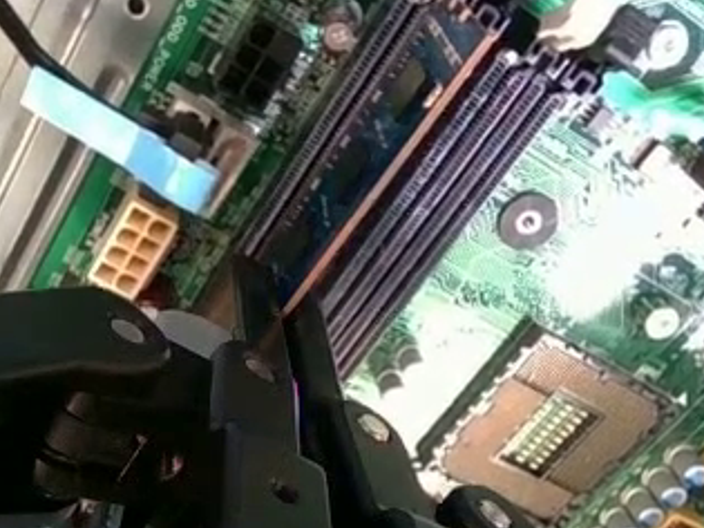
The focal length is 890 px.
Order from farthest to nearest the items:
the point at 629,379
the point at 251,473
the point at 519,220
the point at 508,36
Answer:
the point at 629,379 → the point at 519,220 → the point at 508,36 → the point at 251,473

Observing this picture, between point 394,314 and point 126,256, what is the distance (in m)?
0.06

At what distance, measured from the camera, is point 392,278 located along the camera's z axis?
0.586 ft

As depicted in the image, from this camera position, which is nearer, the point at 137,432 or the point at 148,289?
the point at 137,432

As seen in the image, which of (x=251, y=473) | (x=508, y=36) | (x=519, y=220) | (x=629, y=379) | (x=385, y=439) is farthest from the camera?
(x=629, y=379)

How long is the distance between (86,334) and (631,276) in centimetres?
12.8

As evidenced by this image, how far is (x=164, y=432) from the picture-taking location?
0.350 feet

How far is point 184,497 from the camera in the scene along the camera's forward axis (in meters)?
0.10

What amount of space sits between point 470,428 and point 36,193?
0.354 feet

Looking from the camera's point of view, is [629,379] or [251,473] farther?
[629,379]

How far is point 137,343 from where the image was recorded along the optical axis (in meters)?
0.11

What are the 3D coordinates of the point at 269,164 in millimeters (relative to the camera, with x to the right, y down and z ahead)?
(-16, -19, 170)

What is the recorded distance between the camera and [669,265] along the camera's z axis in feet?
0.64

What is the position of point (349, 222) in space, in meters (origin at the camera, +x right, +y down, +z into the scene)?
(-0.001, -0.007, 0.168)

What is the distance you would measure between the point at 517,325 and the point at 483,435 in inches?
1.09

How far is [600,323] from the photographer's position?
0.20m

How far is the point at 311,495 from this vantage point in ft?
0.30

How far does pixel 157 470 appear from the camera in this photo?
107 millimetres

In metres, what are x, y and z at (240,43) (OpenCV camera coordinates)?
(-0.019, -0.037, 0.150)

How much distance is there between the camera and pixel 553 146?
178 millimetres

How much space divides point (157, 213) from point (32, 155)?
0.04 metres

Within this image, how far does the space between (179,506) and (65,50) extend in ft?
0.34
